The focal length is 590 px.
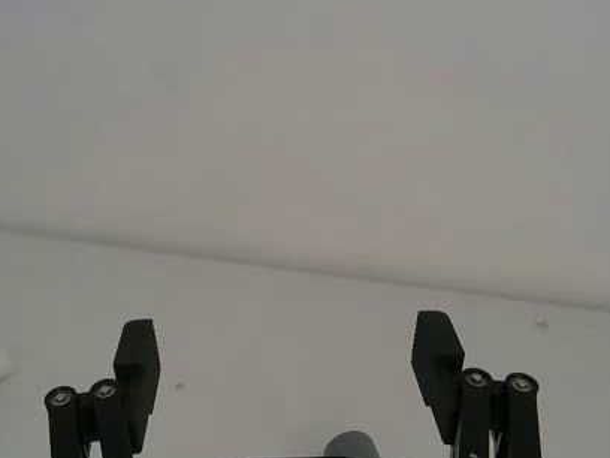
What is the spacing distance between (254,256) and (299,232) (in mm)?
45

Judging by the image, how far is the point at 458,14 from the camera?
379mm

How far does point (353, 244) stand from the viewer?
0.47 metres

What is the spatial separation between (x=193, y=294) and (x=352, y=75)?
0.631ft

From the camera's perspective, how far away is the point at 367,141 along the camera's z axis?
0.43 m

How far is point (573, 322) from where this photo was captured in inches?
17.64

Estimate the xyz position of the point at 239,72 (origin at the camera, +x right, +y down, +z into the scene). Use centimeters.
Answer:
(-4.6, -10.7, 41.4)

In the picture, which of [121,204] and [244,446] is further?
[121,204]

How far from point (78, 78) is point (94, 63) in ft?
0.06

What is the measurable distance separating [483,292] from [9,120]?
0.40m

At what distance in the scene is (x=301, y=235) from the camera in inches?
18.51

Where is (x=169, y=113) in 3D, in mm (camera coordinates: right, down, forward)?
(-100, -85, 434)

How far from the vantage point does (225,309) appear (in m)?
0.42

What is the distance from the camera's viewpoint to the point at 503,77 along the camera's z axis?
15.55 inches

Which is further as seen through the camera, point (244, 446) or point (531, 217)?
point (531, 217)

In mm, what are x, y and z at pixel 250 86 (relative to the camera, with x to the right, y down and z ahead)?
(-39, -99, 417)

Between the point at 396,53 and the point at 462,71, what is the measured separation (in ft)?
0.14

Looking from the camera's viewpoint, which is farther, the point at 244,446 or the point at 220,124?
the point at 220,124

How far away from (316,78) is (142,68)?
12.4cm

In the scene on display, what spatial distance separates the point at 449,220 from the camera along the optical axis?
448 mm

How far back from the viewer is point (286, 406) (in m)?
0.35
